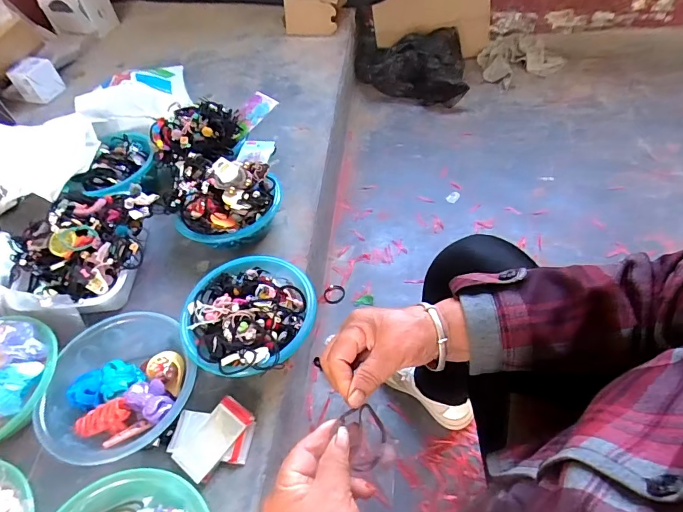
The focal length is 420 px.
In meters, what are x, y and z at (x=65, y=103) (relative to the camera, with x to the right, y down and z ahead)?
(-0.926, -0.511, 1.435)

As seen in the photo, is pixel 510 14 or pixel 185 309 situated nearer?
pixel 185 309

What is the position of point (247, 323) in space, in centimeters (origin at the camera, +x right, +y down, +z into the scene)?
(-15.1, 11.0, 67.7)

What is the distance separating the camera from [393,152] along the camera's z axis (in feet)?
4.463

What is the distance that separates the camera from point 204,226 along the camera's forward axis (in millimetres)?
831

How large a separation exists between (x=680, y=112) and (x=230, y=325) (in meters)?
1.524

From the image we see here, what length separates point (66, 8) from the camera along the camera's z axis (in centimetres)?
159.6

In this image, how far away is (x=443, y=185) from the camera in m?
1.243

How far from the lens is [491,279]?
390 millimetres

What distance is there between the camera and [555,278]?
0.385m

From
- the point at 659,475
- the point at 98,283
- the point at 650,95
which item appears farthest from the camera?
the point at 650,95

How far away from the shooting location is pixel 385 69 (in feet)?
4.892

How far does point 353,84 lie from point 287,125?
402 millimetres

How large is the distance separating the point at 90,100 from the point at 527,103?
1311 millimetres

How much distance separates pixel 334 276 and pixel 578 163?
0.808m

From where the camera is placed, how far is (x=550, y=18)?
161.1 cm

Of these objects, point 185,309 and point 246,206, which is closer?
point 185,309

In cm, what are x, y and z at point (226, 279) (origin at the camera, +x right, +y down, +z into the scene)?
(-20.6, 4.3, 75.4)

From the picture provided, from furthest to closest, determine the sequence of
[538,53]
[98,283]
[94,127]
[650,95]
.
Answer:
[538,53] → [650,95] → [94,127] → [98,283]

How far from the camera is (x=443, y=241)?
1.109 meters

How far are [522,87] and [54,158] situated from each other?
1.448m

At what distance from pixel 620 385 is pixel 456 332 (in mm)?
126

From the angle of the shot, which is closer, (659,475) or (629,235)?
(659,475)
